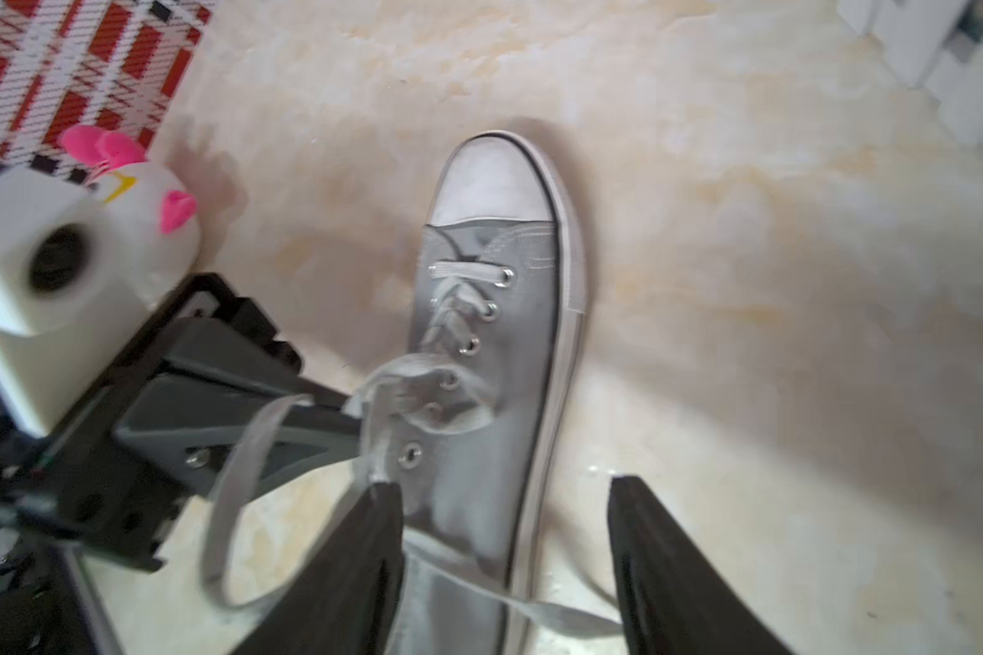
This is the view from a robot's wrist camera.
how far is the pink-and-white plush toy at pixel (138,188) in front of gripper along the direction its pointing
Report lengths in cm. Use a full sentence.
Answer: Depth-wise, along the approach, the pink-and-white plush toy at pixel (138,188) lies in front of the fingers by 28.3 centimeters.
How far do the arm's fingertips sit from the grey canvas shoe at pixel (460,408) in cm? Use a full sentence.
Answer: From the fingertips, the distance to the grey canvas shoe at pixel (460,408) comes to 8.4 centimeters.
How far left or right of the fingertips is the pink-and-white plush toy at pixel (138,188) in cm? Use a full sentence.
Answer: The arm's lateral step to align the jaws with the pink-and-white plush toy at pixel (138,188) is 30.8 centimeters left.
